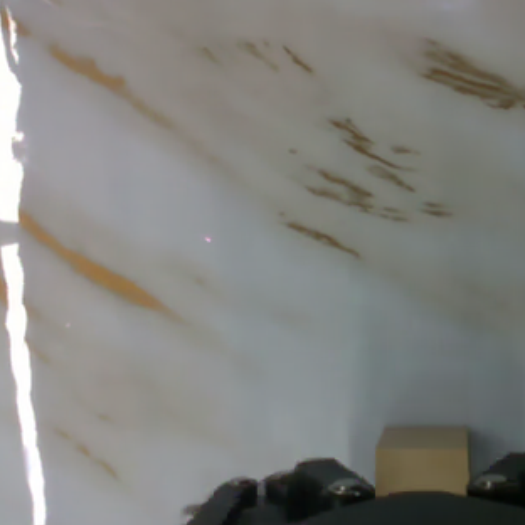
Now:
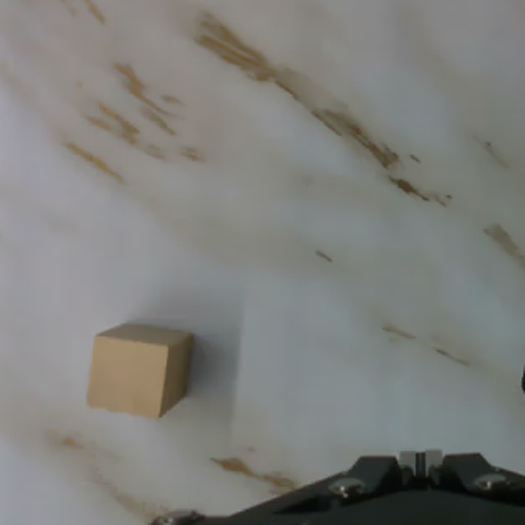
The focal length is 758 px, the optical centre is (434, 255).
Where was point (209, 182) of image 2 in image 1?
[461, 240]
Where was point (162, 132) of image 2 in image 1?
[397, 189]
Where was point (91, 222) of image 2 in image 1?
[328, 312]
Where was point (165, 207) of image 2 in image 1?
[413, 279]
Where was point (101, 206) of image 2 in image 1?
[337, 290]
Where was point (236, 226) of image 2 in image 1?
[501, 287]
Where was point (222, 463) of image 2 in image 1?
out of view
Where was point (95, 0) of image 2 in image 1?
[297, 50]
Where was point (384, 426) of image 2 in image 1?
out of view
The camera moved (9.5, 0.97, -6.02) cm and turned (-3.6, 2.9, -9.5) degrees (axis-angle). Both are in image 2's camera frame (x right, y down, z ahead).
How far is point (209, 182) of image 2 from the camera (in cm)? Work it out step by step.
Match in image 1: (461, 240)
Lens distortion: small
Without the rotation = (461, 240) rotated by (3.6, -2.9, 9.5) degrees = (429, 194)
Shift in x = 429 - 209 = 220 px
Pixels from centre = 429 - 434 = -5 px
Depth = (focal length * move right - pixels from centre * move ahead) / shift = (758 * 9.5 - (-5) * (-6.02)) / 220 = (7201 - 30.1) / 220 = 7170.9 / 220 = 32.6 cm
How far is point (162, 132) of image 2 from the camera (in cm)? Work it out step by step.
Match in image 1: (397, 189)
Lens distortion: small
Without the rotation = (397, 189) rotated by (3.6, -2.9, 9.5) degrees = (374, 132)
Shift in x = 374 - 162 = 212 px
Pixels from centre = 374 - 434 = -60 px
Depth = (focal length * move right - pixels from centre * move ahead) / shift = (758 * 9.5 - (-60) * (-6.02)) / 212 = (7201 - 361.2) / 212 = 6839.8 / 212 = 32.3 cm
